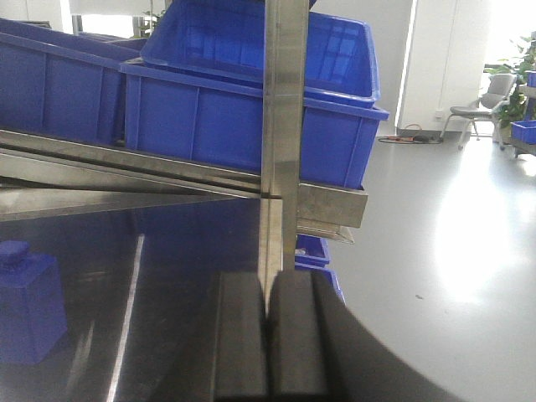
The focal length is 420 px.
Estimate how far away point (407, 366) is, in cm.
7.6
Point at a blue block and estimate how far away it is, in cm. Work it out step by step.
Pixel: (32, 311)
Edge pixels: (33, 254), (33, 363)
Size in pixels = 363 − 254 = 109 px
Real size ≈ 8.3 cm
Depth = focal length × real size / size in pixels = 420 × 8.3 / 109 = 32.0 cm
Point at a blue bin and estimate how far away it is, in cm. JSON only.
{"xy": [62, 81], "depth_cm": 75.8}
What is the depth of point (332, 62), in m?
1.07
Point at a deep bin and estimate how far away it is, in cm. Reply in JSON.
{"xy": [185, 116], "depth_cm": 72.0}
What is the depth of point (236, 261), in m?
0.49
